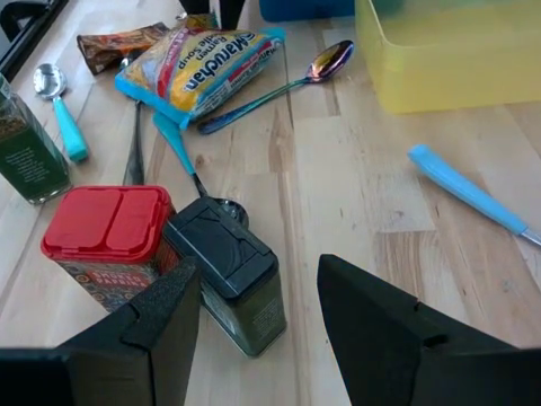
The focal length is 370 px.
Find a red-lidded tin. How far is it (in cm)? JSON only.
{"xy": [102, 241], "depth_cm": 18.3}
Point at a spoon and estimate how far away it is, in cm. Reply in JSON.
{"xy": [331, 58], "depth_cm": 35.7}
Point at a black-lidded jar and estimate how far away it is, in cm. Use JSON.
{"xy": [204, 235], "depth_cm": 17.4}
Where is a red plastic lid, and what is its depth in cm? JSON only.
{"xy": [108, 219], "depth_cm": 19.1}
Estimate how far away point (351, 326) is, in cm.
8.3
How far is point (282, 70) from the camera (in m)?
0.39
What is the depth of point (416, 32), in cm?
39.1
